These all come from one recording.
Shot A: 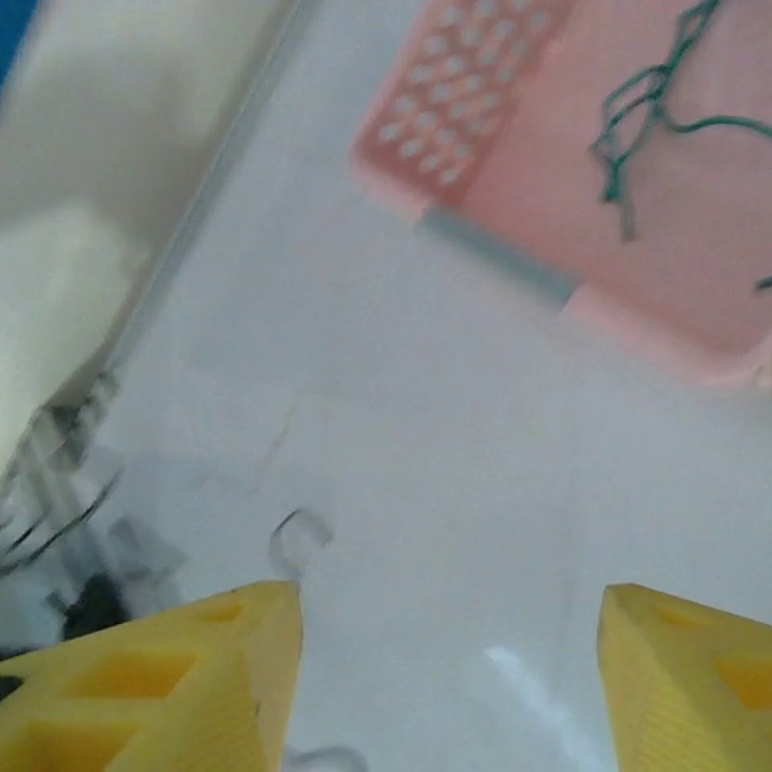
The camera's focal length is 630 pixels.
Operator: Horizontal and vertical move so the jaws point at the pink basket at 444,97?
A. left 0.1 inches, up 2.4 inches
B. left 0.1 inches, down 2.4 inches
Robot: A.
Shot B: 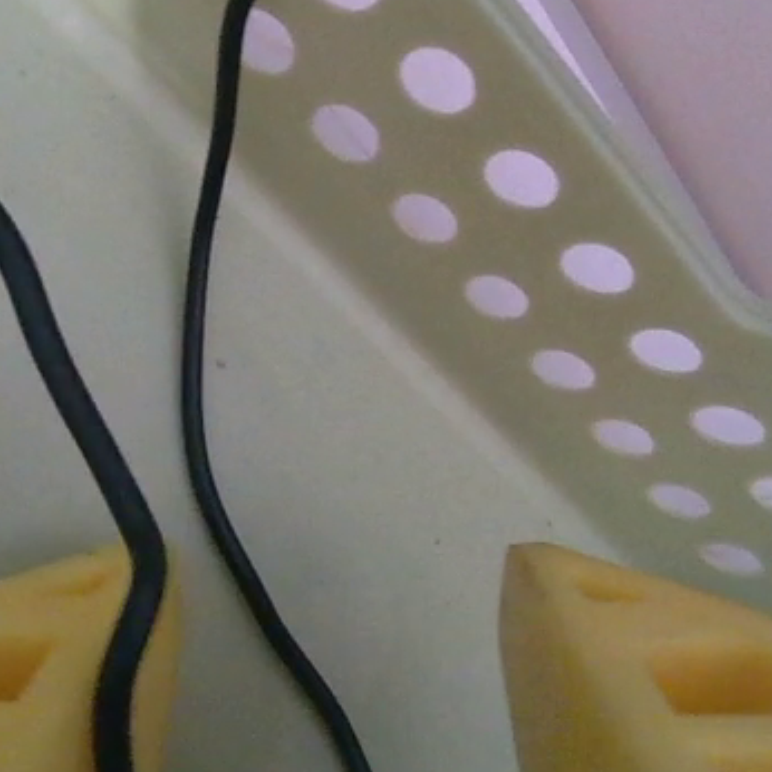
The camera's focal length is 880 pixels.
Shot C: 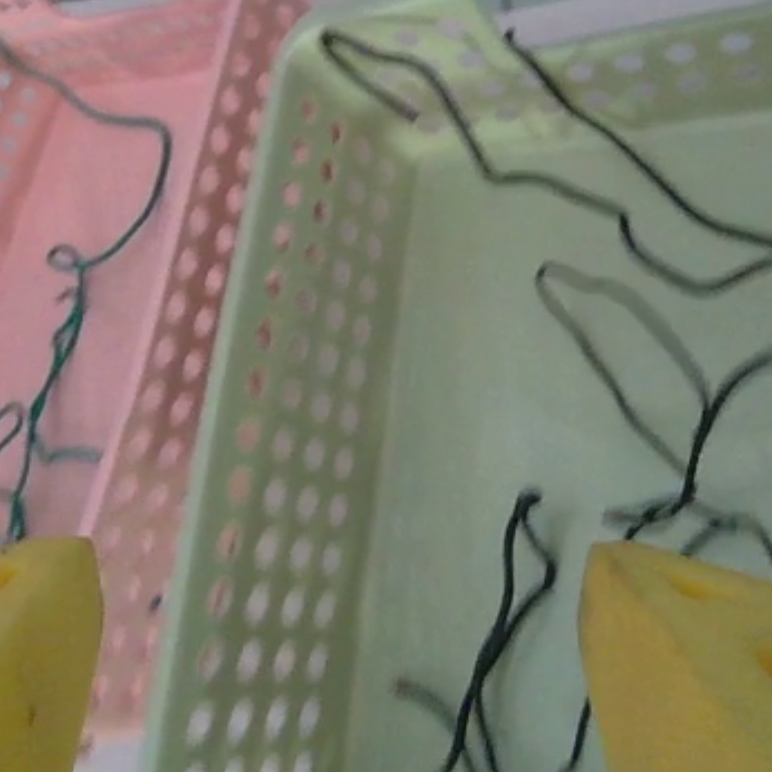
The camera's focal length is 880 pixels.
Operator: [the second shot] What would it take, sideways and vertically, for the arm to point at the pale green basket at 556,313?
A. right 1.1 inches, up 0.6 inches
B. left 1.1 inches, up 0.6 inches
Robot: A.
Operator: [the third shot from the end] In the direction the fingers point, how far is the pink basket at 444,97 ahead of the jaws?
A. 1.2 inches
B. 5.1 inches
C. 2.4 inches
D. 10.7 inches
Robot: D.
